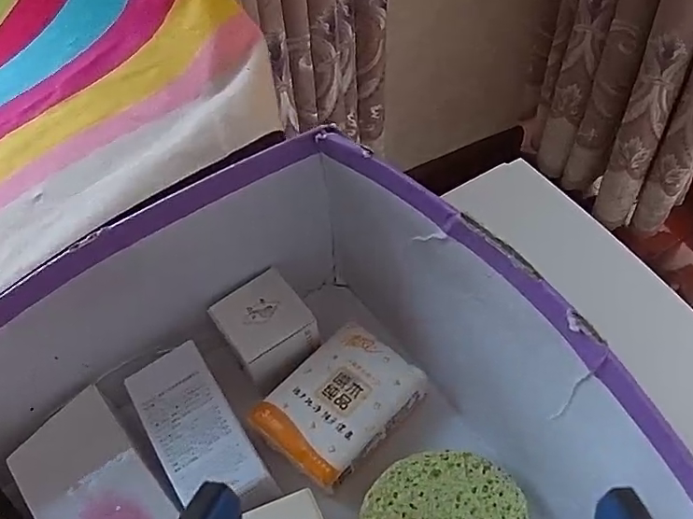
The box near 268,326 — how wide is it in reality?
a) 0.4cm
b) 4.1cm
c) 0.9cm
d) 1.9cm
b

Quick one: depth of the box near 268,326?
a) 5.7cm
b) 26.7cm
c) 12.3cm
b

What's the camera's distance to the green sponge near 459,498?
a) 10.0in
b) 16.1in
a

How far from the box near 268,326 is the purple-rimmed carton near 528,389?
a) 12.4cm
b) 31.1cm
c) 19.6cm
a

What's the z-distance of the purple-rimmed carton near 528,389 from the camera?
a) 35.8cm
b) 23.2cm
b

